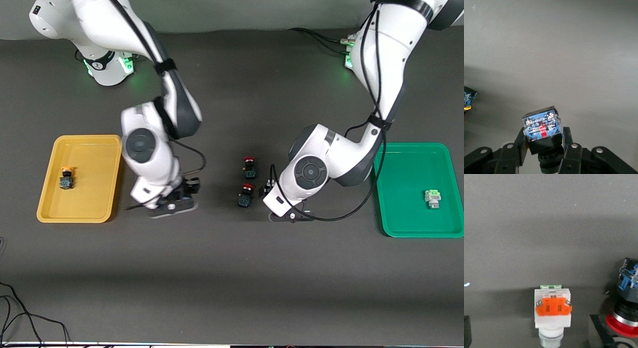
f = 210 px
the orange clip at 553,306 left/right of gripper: Right
